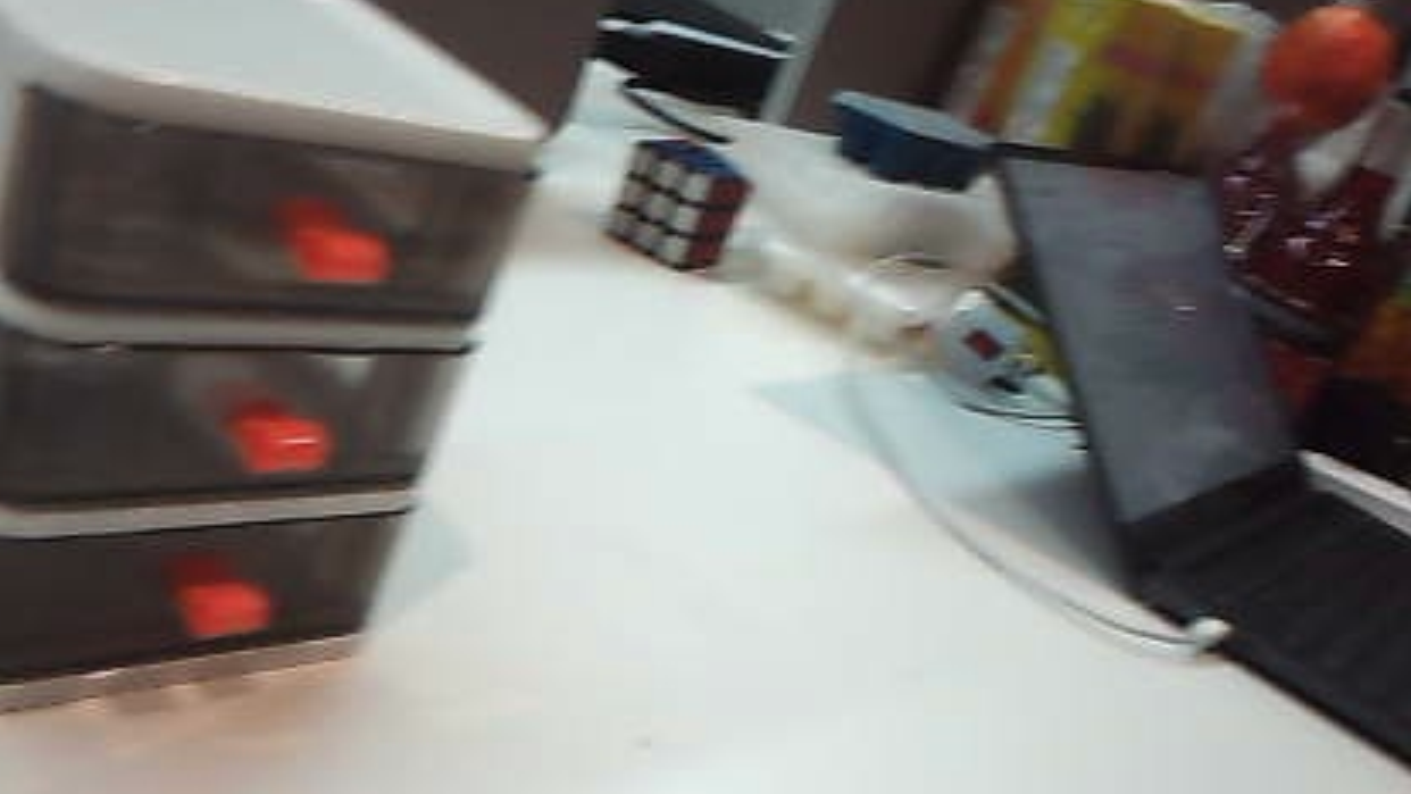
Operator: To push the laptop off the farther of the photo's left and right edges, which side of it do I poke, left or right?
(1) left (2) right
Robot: 2
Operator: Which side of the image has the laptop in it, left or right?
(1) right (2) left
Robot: 1
